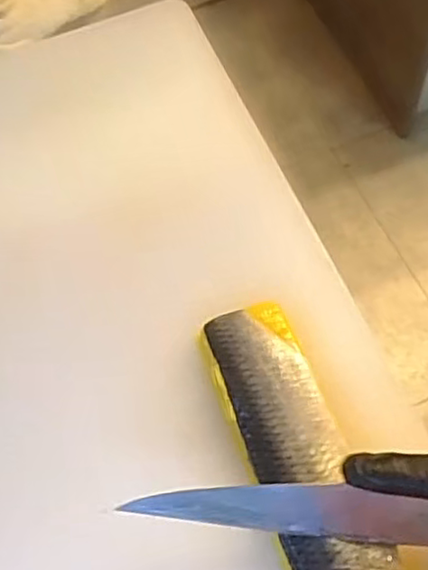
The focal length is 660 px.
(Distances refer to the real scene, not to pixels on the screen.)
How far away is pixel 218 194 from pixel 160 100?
8.2 cm

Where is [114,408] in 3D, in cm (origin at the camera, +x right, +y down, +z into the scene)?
(-5.7, 7.1, 38.5)

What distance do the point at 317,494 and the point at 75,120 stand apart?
12.19 inches

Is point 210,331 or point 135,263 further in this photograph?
point 135,263

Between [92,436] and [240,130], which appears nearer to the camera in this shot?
[92,436]

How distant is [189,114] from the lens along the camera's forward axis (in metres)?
0.488

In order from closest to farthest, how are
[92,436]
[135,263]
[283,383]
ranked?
1. [283,383]
2. [92,436]
3. [135,263]

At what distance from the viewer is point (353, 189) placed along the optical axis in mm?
1584

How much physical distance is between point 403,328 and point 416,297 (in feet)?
0.272

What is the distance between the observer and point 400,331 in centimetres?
139.5

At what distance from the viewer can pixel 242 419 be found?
33.7 centimetres

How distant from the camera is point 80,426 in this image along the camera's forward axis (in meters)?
0.384

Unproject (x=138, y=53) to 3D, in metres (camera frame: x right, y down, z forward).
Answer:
(-0.055, -0.169, 0.486)

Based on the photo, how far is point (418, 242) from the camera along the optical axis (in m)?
1.490

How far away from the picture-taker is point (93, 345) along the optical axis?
41.7 cm

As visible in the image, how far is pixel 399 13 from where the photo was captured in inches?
62.70

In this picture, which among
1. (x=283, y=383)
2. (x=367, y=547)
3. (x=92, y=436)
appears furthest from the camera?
(x=92, y=436)

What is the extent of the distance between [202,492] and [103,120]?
28.8 centimetres

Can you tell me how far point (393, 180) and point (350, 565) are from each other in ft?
4.548

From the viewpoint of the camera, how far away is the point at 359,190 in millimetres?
1591

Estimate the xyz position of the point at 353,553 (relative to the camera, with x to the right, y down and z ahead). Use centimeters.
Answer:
(6.5, 12.4, 30.6)

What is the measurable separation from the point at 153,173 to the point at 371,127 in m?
1.283

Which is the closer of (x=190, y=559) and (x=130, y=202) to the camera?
(x=190, y=559)
